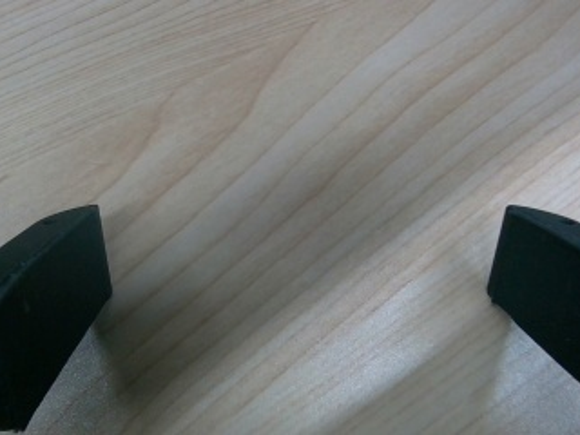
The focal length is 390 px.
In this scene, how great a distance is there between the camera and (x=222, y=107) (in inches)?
5.50

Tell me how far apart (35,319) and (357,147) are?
10.7 cm

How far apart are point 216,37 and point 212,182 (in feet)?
0.215

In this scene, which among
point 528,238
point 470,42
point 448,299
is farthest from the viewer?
point 470,42

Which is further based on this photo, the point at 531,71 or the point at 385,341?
the point at 531,71

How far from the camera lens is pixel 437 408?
0.103m

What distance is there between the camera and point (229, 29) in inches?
6.15

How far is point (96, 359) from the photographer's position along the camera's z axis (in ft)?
0.339

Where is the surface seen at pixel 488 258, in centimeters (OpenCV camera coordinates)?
(6.0, 1.2, 12.2)

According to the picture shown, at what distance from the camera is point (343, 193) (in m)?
0.129

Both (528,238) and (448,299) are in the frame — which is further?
(448,299)

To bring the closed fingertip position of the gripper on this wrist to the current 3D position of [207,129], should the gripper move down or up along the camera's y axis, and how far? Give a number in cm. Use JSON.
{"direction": "up", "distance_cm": 3.3}

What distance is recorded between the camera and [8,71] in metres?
0.140

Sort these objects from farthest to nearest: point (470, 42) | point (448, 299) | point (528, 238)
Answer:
point (470, 42), point (448, 299), point (528, 238)

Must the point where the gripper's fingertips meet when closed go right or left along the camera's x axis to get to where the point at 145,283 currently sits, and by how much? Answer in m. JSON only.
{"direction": "left", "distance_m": 0.045}

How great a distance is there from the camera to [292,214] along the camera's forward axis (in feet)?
0.408

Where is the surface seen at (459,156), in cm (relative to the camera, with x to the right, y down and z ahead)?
(5.7, -2.1, 13.7)

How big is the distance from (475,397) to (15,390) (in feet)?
0.342

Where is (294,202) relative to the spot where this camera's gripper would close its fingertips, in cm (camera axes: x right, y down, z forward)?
(-0.2, -0.7, 1.4)

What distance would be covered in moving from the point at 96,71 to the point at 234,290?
0.099 meters

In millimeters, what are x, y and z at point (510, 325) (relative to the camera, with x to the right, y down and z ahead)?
(62, 30, 114)

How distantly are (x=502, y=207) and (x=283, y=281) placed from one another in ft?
0.246

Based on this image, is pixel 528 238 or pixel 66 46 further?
pixel 66 46

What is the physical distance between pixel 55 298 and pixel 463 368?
0.101m

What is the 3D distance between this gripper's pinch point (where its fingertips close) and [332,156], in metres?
0.033

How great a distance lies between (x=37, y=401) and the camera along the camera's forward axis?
63 mm

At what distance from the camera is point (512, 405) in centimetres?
10.5
